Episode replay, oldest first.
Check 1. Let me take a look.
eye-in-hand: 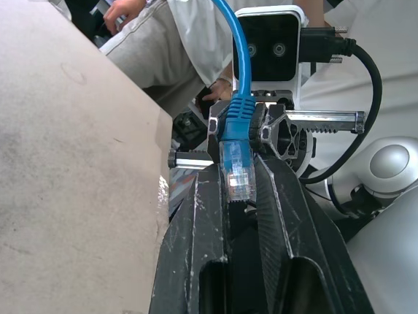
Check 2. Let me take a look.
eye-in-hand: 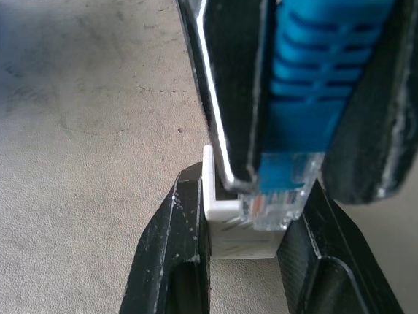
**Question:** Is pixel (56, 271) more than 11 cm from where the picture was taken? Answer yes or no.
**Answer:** No

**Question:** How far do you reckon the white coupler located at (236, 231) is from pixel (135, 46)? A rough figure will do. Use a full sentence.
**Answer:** In the real scene, the white coupler located at (236, 231) and pixel (135, 46) are separated by 10 cm, point to point.

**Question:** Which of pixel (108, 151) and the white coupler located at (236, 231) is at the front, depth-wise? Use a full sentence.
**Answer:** In the depth comparison of pixel (108, 151) and the white coupler located at (236, 231), the closer one is the white coupler located at (236, 231).

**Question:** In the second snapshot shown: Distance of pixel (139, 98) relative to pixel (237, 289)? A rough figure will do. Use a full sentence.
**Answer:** The estimated distance from pixel (139, 98) to pixel (237, 289) is 8 cm.

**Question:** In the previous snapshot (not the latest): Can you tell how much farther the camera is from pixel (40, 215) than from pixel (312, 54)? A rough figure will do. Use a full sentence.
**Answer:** The front-to-back separation from pixel (312, 54) back to pixel (40, 215) is 8 cm.

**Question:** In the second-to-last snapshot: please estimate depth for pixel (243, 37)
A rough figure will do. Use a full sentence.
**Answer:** The z-distance from the camera to pixel (243, 37) is 12 cm.

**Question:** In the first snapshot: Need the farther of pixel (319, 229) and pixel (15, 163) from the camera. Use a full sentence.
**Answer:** When pixel (319, 229) and pixel (15, 163) are compared by camera distance, the farther is pixel (15, 163).

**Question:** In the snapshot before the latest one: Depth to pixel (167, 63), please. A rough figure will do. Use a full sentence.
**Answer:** By my estimate, pixel (167, 63) is 89 cm from the camera.

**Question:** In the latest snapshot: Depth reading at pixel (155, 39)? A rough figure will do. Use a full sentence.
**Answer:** Looking through the camera, pixel (155, 39) is about 14 cm away.

